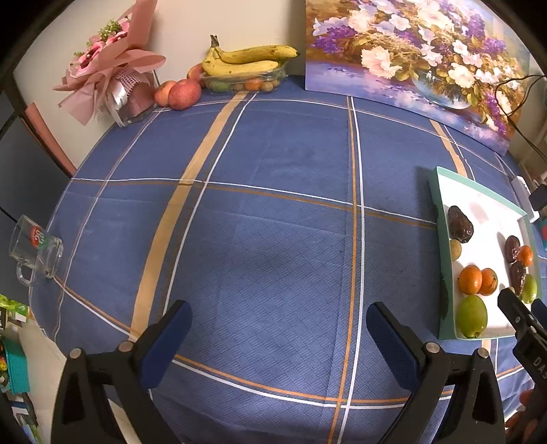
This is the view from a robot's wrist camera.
How much distance separates the camera from the spot at pixel x=115, y=294? I need it in m. Leave out the unit.
0.205
What's the 3D distance the spot at pixel x=152, y=237 to the spot at pixel x=210, y=182? I need it in m. Leave out the unit.
0.106
At what distance from the camera does the spot at pixel x=427, y=108 appear? I need it in m. Leave out the unit.
0.309
Need depth of the spot at pixel x=210, y=182 from the camera. I need it in m. Leave out the unit.
0.265
